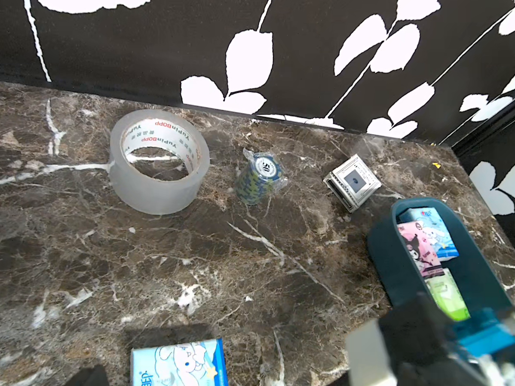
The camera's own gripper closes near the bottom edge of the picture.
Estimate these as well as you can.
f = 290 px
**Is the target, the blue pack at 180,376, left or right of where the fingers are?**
left

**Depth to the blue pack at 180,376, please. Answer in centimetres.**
approx. 22.4cm

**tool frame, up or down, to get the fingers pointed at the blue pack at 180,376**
down

